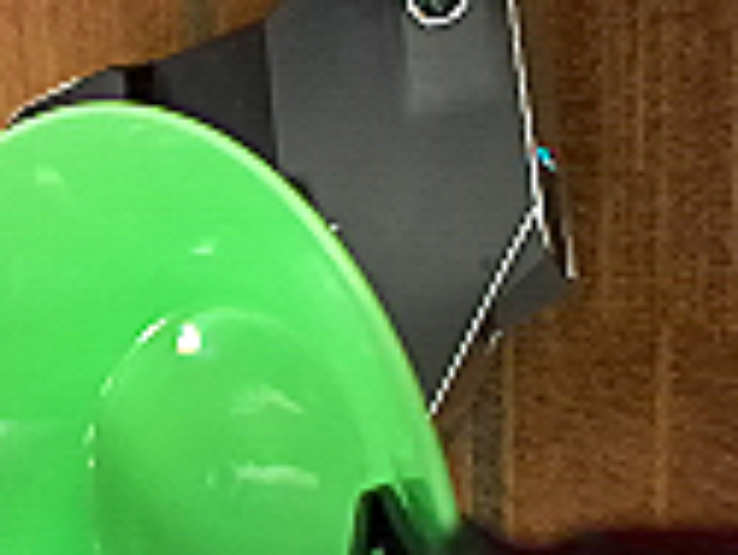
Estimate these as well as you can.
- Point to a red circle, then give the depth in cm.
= Can't see any red circle
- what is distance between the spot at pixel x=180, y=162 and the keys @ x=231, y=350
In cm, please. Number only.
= Keys not visible
